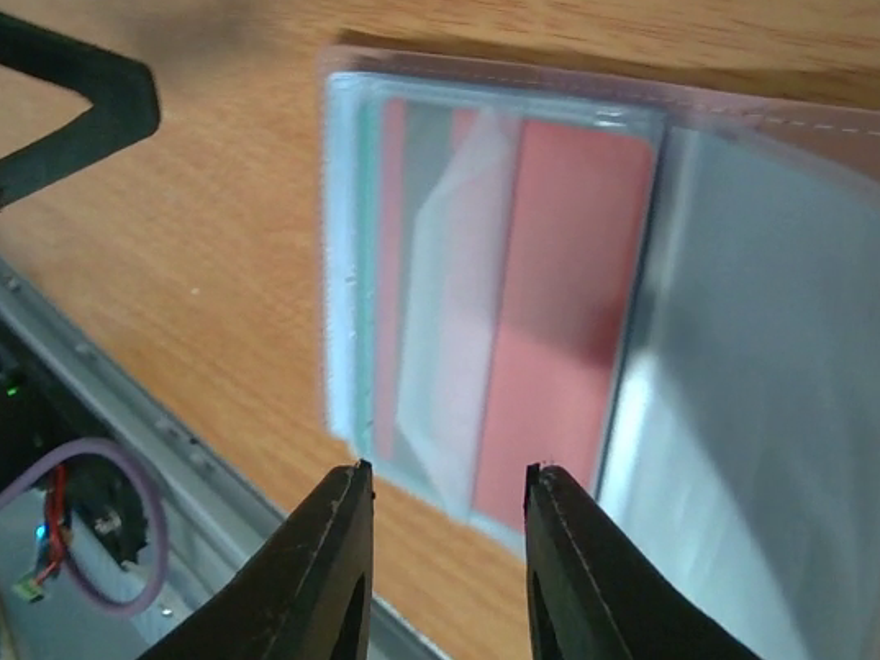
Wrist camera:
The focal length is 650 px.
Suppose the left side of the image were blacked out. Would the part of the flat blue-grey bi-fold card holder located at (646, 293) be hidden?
no
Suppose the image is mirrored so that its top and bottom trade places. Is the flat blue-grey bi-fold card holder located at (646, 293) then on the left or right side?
right
